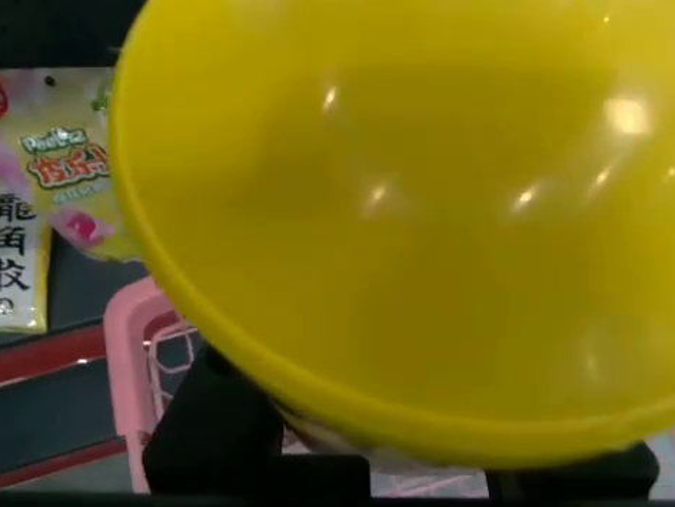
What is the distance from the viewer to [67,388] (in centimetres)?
80.6

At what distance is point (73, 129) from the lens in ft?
1.195

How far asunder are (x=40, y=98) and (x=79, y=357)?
0.845 ft

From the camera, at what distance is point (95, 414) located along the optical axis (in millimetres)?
792

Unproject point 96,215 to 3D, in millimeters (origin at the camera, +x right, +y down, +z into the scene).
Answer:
(-221, -35, 426)

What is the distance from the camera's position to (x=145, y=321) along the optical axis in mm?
261

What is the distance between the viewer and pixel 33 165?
38.1 centimetres

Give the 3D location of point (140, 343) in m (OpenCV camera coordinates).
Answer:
(-0.108, 0.049, 0.254)

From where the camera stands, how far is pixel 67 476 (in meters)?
0.796

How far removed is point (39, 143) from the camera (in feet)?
1.204

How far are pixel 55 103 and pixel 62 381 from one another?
2.039 feet

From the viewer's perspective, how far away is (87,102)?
35.7cm

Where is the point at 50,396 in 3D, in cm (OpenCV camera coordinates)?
(-49.5, 24.6, 80.1)

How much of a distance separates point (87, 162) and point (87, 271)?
0.144 m

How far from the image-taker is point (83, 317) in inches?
18.26

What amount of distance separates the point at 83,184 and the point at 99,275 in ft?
0.385
